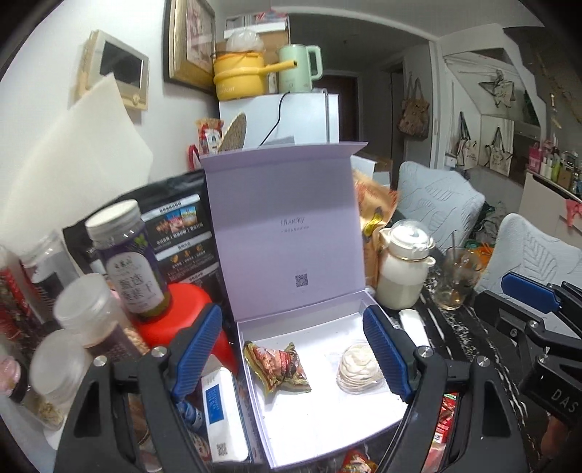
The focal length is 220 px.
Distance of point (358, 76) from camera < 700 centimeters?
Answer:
Yes
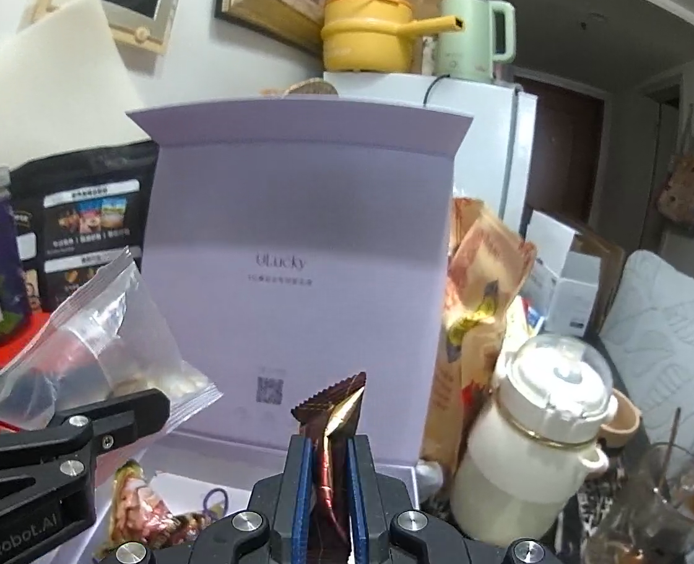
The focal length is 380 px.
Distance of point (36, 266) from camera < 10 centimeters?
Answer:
No
